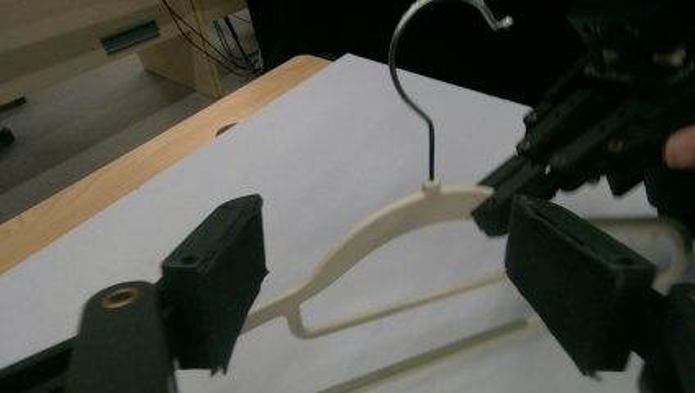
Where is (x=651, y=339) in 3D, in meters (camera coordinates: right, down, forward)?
(0.056, 0.026, 0.065)

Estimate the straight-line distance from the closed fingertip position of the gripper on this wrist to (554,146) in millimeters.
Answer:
132

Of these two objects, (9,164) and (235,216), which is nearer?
(235,216)

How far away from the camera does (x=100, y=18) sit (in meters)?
1.171

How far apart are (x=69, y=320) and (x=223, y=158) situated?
21.0 cm

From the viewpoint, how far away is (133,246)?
1.071ft

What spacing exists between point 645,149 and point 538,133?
48mm

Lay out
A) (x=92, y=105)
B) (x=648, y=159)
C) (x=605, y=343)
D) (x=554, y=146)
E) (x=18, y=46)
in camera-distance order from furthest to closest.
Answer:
(x=92, y=105) → (x=18, y=46) → (x=554, y=146) → (x=648, y=159) → (x=605, y=343)

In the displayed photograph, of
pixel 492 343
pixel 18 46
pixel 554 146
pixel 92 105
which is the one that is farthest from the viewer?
pixel 92 105

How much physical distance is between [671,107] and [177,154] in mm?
466

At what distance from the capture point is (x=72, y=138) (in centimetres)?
146.9

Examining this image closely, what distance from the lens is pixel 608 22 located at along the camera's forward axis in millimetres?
173

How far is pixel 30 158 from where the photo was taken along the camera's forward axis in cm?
138.2

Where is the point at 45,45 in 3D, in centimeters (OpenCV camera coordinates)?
(-93.2, -46.7, 108.7)

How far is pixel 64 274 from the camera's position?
1.005 feet

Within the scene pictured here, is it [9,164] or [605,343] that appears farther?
[9,164]

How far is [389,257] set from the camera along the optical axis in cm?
31.5

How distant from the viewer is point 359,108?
19.01 inches

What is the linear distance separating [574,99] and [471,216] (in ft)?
0.287

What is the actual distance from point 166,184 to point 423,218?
0.316m

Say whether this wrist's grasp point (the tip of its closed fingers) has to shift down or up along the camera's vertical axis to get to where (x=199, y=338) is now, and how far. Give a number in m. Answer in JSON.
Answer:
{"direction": "down", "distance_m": 0.022}

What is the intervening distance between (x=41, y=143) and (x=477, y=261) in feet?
5.914

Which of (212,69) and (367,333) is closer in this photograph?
(367,333)

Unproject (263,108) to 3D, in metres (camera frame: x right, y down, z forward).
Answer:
(-0.116, -0.120, 0.485)

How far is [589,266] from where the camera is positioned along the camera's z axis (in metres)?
0.072

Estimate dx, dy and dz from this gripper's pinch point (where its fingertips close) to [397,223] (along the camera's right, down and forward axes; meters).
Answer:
(0.014, 0.005, 0.054)

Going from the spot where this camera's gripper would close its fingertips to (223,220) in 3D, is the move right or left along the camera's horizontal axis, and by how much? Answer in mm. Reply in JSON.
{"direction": "left", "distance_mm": 40}
